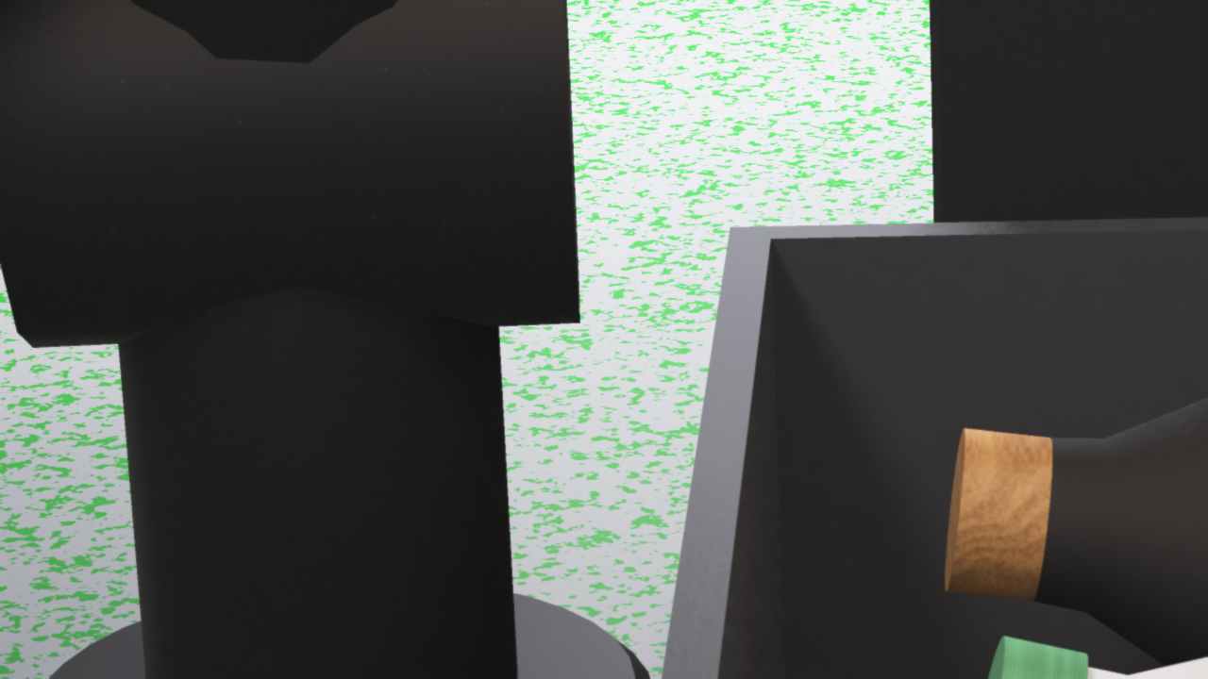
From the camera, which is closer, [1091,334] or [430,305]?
[430,305]

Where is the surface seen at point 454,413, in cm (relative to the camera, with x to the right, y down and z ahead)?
(-3.0, 1.5, 89.1)

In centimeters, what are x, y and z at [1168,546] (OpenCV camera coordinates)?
(10.0, 3.7, 77.6)

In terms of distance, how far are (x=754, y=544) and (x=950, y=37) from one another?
17.8 cm

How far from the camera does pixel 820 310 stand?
95.2 cm

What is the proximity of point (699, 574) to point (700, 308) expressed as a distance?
0.531 meters

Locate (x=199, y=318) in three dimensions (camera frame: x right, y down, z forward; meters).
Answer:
(-0.081, -0.004, 0.875)

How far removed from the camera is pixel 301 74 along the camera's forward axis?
2.770 ft

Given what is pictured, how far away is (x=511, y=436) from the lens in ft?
3.909

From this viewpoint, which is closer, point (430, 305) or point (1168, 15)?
point (430, 305)

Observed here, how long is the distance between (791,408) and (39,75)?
0.658 ft

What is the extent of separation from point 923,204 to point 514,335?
17.1 cm

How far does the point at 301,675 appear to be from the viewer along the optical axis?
89.4 centimetres

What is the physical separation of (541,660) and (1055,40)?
0.184 meters

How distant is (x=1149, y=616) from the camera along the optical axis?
783mm

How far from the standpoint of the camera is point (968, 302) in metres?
0.949

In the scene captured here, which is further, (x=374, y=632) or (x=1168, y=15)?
(x=1168, y=15)

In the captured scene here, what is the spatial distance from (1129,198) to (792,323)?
0.322ft

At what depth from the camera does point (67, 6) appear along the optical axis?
84.6 centimetres

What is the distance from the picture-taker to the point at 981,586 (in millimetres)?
792

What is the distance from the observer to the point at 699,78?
60.53 inches
